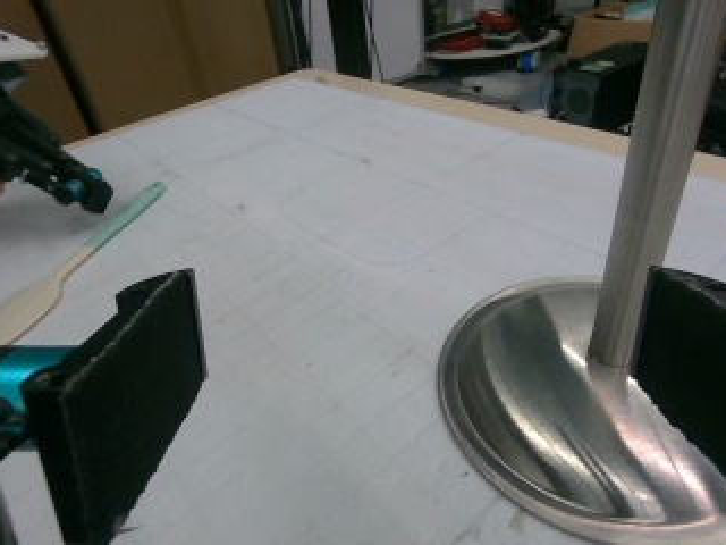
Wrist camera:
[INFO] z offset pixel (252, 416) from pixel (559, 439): 0.03m
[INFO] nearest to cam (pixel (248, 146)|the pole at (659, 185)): the pole at (659, 185)
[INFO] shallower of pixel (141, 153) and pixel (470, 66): pixel (141, 153)
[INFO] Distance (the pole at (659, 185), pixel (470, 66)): 2.84m
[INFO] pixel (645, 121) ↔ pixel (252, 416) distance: 0.19m
